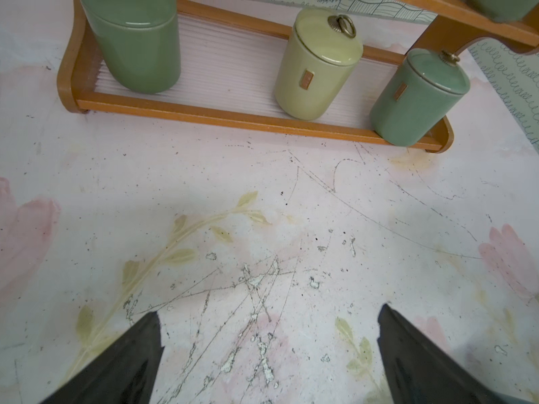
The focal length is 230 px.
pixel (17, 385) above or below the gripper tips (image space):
below
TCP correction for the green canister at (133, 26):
left 115 mm, up 121 mm
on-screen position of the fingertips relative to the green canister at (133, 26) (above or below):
below
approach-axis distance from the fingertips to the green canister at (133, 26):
166 mm
